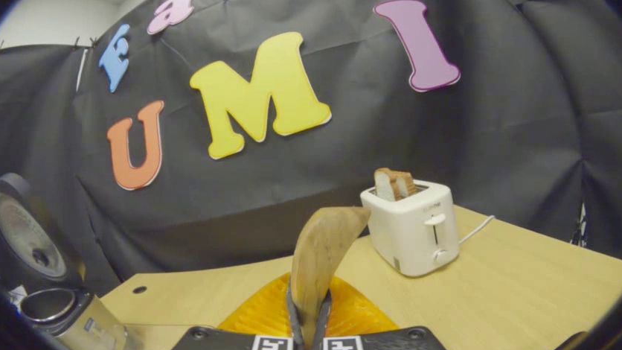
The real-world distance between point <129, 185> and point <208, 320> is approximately 64.1 cm.
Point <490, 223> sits 46.1 cm from the camera.
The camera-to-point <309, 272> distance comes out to 10.0 cm.
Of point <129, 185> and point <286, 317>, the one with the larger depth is point <129, 185>.
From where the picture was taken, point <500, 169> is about 53.9 cm away.
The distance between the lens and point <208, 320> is 38.4 cm.
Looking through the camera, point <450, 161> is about 56.2 cm away.
